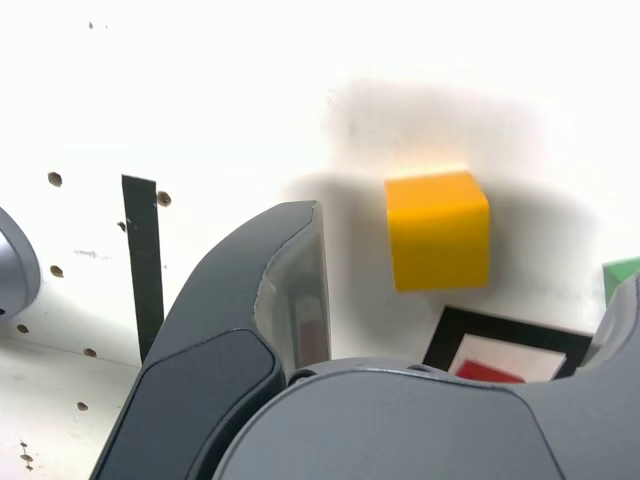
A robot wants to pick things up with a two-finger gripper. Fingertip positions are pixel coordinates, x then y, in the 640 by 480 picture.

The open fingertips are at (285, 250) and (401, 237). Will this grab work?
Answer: No

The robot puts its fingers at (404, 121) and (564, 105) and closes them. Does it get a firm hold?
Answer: No

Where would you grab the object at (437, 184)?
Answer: [[366, 227], [499, 215]]

